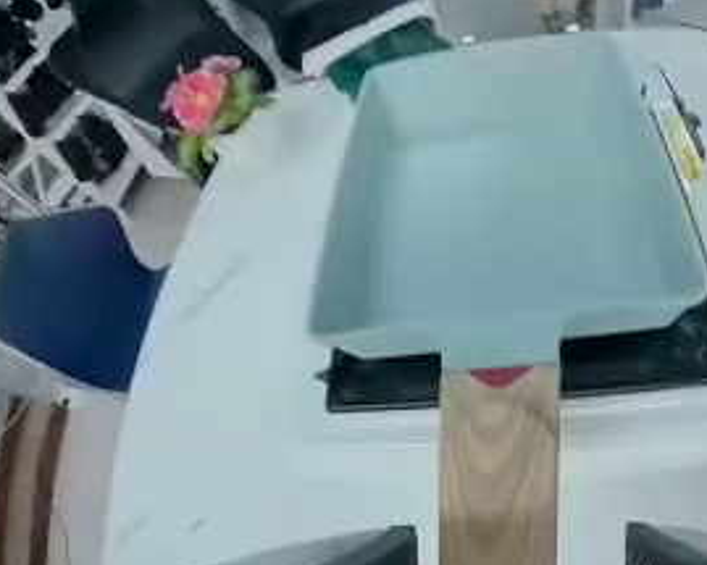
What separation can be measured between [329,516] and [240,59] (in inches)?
52.58

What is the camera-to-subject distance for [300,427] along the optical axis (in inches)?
12.87

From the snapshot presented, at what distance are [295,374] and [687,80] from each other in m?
0.526

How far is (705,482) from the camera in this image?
0.156m

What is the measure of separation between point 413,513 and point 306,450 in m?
0.104

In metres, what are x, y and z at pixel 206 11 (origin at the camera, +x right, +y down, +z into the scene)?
(-0.496, -0.806, 1.174)

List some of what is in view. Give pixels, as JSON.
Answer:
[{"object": "flat black-topped stove", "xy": [642, 356]}, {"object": "square pale-teal frying pan", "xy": [508, 193]}]

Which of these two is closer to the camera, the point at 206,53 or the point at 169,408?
the point at 169,408

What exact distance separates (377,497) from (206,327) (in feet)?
0.881

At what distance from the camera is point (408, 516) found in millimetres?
250

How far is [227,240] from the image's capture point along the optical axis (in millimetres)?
508

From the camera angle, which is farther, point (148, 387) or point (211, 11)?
point (211, 11)

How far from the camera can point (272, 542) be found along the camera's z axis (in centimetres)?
29.0

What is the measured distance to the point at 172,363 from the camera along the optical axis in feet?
1.474

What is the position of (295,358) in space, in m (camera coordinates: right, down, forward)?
(-0.052, 0.066, 0.365)

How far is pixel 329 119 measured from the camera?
1.809 ft

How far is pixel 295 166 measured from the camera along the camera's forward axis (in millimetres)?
522
